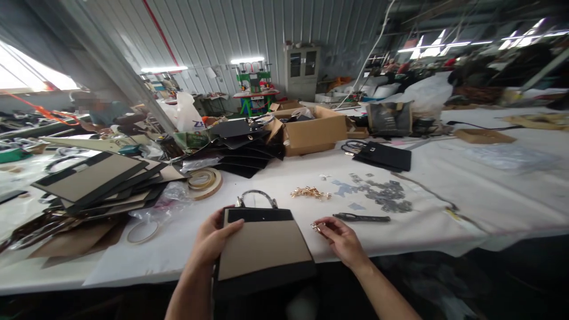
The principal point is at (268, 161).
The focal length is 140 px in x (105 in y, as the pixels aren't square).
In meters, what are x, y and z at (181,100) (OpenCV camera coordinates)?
(-0.522, -0.485, 0.836)

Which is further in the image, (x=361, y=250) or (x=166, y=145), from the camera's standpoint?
(x=166, y=145)

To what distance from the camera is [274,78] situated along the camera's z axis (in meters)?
3.98

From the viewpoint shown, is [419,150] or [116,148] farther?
[116,148]

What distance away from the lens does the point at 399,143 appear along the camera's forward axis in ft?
2.75

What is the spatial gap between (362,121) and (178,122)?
1.28 metres

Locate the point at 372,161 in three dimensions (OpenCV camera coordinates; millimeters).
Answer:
(508, 1, 679)

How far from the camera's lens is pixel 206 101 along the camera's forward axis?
14.609 feet

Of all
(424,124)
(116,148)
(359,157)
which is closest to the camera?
(359,157)

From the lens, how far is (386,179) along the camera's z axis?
1.895 feet

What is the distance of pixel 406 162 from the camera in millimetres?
668

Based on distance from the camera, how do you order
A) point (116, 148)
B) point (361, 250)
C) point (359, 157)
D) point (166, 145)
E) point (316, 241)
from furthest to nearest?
point (116, 148), point (166, 145), point (359, 157), point (316, 241), point (361, 250)

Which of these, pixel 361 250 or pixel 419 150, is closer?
pixel 361 250

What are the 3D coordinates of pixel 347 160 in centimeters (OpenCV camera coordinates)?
(40.0, -0.1, 70.4)

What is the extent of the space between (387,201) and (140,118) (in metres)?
1.50

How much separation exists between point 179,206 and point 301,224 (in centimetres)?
42.6

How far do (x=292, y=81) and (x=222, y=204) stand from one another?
474.4 centimetres

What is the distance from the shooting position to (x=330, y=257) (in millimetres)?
351

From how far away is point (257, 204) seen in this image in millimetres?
517

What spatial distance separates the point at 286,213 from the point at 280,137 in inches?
19.70

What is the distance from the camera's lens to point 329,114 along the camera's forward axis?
768mm

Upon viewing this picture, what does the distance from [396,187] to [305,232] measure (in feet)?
1.45

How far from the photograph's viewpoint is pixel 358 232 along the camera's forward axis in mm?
391
